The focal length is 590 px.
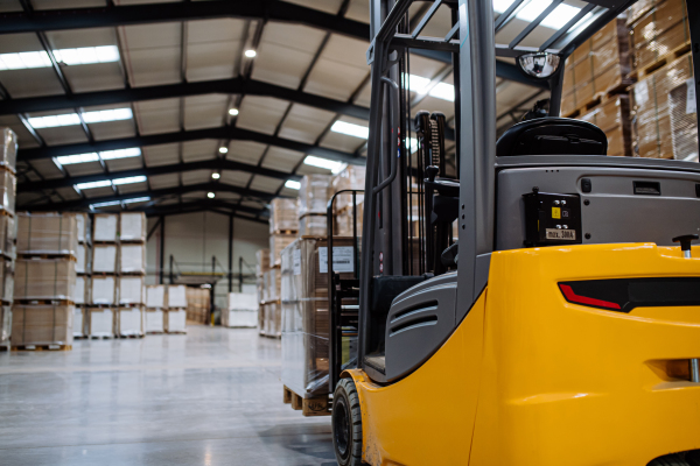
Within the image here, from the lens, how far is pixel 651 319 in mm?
1308

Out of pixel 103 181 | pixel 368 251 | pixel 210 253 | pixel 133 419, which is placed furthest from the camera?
pixel 210 253

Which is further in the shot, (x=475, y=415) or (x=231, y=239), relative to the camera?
(x=231, y=239)

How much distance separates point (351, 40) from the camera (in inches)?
384

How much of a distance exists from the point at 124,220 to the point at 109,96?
11.7 feet

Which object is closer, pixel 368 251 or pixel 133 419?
pixel 368 251

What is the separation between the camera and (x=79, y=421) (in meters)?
3.79

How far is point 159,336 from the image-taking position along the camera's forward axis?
15898 mm

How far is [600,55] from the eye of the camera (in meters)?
4.83

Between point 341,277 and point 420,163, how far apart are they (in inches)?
34.1

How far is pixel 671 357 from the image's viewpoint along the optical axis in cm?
130

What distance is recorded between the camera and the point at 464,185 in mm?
1510

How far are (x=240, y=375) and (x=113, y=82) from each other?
7203 mm

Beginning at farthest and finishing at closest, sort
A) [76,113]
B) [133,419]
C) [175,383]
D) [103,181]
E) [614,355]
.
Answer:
1. [103,181]
2. [76,113]
3. [175,383]
4. [133,419]
5. [614,355]

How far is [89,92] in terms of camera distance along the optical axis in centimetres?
1114

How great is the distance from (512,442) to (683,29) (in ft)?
12.6

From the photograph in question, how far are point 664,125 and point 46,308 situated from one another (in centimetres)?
939

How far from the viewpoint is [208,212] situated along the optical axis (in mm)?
26781

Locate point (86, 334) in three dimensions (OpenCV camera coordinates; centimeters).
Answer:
(-604, 234, 1356)

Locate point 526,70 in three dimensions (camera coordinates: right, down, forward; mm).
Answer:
(616, -567, 2059)

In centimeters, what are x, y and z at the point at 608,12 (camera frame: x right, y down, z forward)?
(95, -81, 216)

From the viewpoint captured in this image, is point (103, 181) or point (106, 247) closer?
point (106, 247)

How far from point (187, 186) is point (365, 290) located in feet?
67.7
